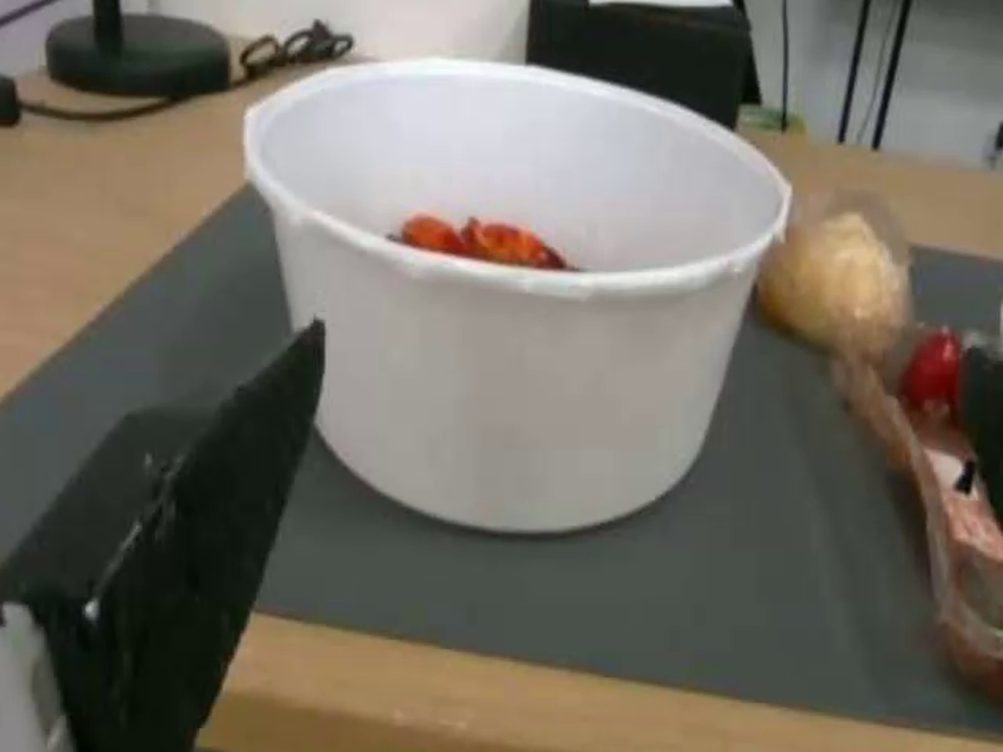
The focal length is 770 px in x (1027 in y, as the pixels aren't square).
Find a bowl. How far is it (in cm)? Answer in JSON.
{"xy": [514, 314], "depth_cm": 23.2}
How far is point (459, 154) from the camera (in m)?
0.42
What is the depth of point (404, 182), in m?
0.40
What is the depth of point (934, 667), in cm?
26.5
